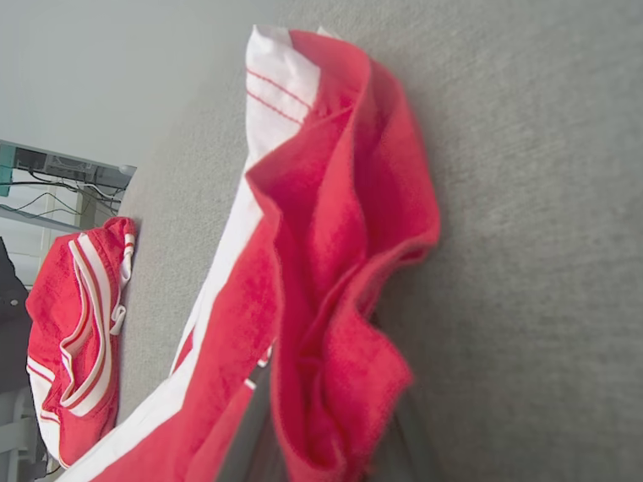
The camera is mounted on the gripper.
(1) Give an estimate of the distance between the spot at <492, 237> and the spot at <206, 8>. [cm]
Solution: 60.0
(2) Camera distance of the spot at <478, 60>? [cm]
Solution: 8.7
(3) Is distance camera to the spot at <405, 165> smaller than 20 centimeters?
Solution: Yes.
